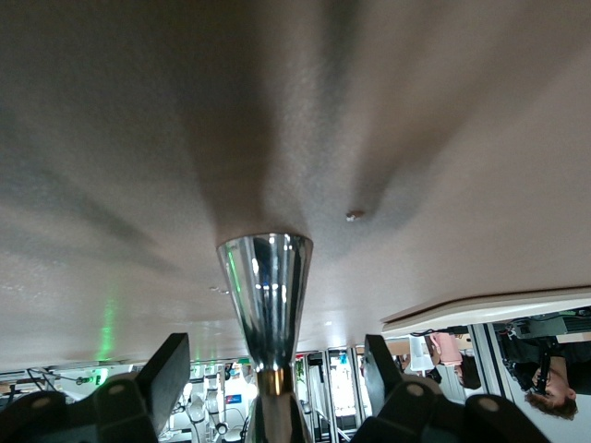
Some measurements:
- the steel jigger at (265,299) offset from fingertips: 0.2 centimeters left, then 3.6 centimeters up, then 2.4 centimeters back
